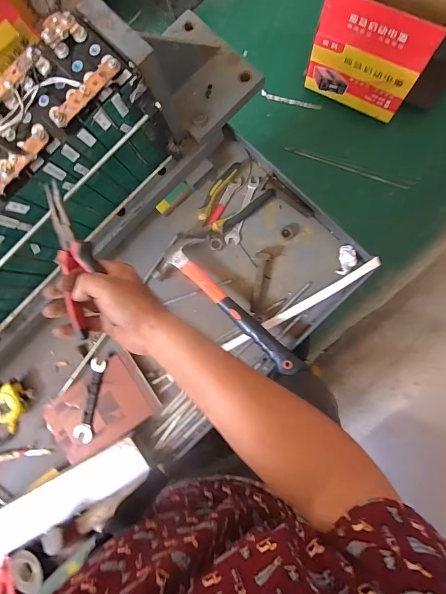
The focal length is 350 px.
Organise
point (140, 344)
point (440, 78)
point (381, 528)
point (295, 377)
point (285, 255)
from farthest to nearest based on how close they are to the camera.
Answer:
point (440, 78) → point (295, 377) → point (285, 255) → point (140, 344) → point (381, 528)

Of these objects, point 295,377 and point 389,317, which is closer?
point 295,377

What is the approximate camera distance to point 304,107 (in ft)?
4.317

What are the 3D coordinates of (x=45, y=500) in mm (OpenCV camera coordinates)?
(-700, 795, 1415)

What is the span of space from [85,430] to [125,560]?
424mm

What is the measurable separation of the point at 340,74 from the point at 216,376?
1237mm

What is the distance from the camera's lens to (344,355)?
4.254 feet

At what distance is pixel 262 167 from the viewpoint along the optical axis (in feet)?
2.296

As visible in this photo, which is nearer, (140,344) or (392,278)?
(140,344)

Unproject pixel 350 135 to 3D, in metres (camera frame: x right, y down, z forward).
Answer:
(0.493, -0.630, 1.314)

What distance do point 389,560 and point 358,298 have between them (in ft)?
4.224

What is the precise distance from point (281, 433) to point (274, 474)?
39 millimetres

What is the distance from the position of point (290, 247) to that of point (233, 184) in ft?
0.558

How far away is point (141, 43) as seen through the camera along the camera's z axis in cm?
40.6

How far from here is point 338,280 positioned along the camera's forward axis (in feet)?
2.146

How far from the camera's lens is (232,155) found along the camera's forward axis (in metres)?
0.687

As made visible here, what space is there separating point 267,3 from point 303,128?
0.524 meters

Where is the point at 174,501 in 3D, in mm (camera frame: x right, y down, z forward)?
(-61, 252, 450)

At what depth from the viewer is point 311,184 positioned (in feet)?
4.797

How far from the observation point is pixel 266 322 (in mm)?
664

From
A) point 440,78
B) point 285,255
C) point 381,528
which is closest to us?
point 381,528

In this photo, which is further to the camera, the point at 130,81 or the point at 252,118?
the point at 252,118

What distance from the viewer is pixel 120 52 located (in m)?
0.418
